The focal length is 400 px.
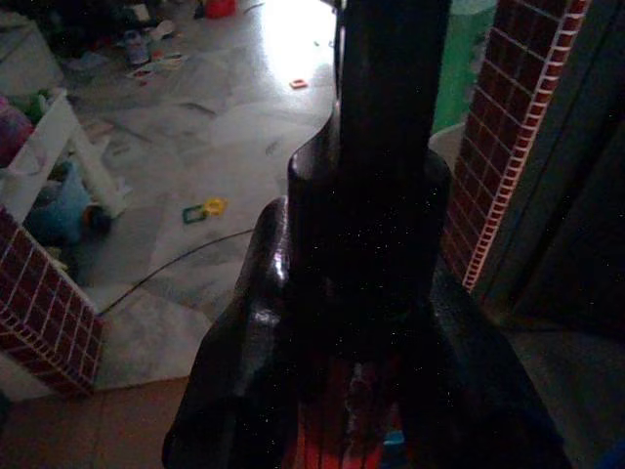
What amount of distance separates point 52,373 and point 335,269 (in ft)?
3.077

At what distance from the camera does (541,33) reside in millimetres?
540

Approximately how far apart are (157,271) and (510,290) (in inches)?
35.32

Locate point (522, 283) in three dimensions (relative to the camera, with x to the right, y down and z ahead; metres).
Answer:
(0.449, 0.107, 0.871)

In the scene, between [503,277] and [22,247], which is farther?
[503,277]

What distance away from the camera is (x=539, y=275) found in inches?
32.69

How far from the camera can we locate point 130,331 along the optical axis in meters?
0.972

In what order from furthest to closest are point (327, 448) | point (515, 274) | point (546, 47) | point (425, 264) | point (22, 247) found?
point (515, 274)
point (22, 247)
point (546, 47)
point (327, 448)
point (425, 264)

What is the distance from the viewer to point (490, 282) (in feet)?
2.862

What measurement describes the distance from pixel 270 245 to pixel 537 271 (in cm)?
88.6

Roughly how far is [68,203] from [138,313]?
0.403 m

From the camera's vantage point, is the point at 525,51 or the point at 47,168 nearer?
the point at 525,51

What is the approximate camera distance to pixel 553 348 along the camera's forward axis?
889 millimetres

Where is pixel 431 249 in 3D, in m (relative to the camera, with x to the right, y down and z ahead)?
(0.017, 0.002, 0.060)

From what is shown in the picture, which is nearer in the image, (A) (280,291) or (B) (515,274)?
(A) (280,291)

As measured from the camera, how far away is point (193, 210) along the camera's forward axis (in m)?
1.260

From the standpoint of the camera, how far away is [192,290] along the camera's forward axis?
3.437 ft

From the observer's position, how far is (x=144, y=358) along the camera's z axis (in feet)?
3.029

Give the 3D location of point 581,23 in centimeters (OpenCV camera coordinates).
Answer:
(32.8, -26.3, 49.6)

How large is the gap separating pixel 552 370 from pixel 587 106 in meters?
0.564

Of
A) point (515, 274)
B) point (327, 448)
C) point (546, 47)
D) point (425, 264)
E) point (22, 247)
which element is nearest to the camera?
point (425, 264)

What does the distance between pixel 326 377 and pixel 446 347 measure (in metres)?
0.024

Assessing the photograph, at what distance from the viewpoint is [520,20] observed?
57.5 centimetres
